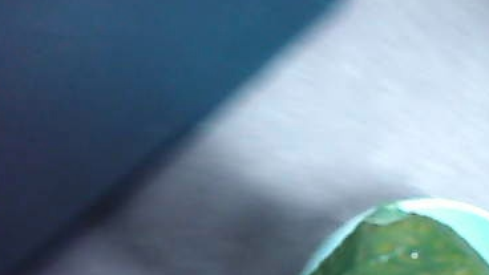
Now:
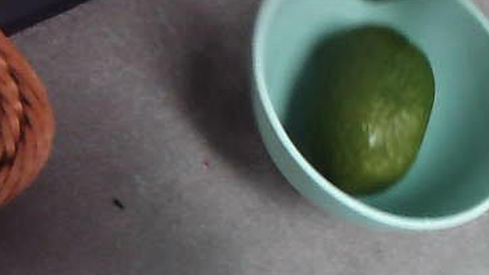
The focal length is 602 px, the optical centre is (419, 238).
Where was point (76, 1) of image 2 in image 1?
[58, 246]
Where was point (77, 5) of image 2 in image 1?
[60, 250]
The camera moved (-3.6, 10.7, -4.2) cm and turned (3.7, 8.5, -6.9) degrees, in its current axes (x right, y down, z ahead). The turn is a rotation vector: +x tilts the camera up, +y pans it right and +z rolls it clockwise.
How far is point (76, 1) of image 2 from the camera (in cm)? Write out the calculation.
In image 1: (58, 246)
Lens distortion: small
Corrected for the turn = (58, 246) rotated by (-3.7, -8.5, 6.9) degrees = (-77, 234)
Shift in y = 234 − 1 = 233 px
Pixels from centre = 234 − 238 = -4 px
Depth = (focal length × move down − pixels from centre × move ahead) / shift = (602 × 10.7 − (-4) × (-4.2)) / 233 = (6441.4 − 16.8) / 233 = 6424.6 / 233 = 27.6 cm
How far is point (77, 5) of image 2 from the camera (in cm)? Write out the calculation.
In image 1: (60, 250)
Lens distortion: small
Corrected for the turn = (60, 250) rotated by (-3.7, -8.5, 6.9) degrees = (-75, 239)
Shift in y = 239 − 5 = 234 px
Pixels from centre = 239 − 238 = 1 px
Depth = (focal length × move down − pixels from centre × move ahead) / shift = (602 × 10.7 − 1 × (-4.2)) / 234 = (6441.4 − (-4.2)) / 234 = 6445.6 / 234 = 27.5 cm
